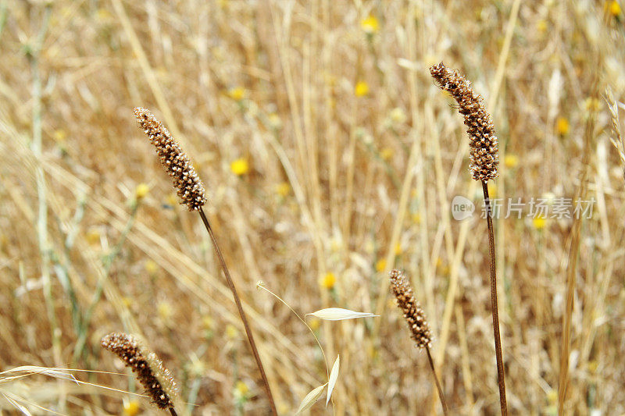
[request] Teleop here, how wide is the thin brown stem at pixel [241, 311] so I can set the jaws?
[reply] Just about 0.2 cm.
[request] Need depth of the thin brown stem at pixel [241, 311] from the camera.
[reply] Looks like 32.8 cm.
